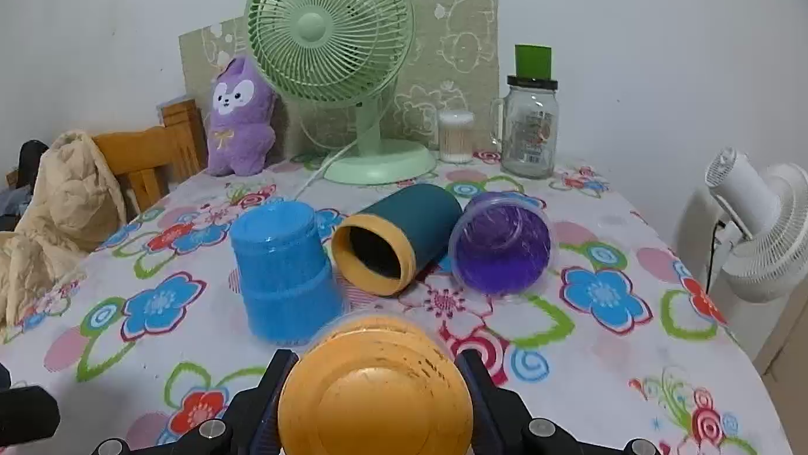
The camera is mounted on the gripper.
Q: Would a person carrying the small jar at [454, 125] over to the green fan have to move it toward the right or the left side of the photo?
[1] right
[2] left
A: [2] left
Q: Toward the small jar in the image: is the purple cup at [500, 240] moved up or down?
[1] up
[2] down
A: [1] up
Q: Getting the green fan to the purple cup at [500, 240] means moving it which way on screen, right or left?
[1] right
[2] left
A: [1] right
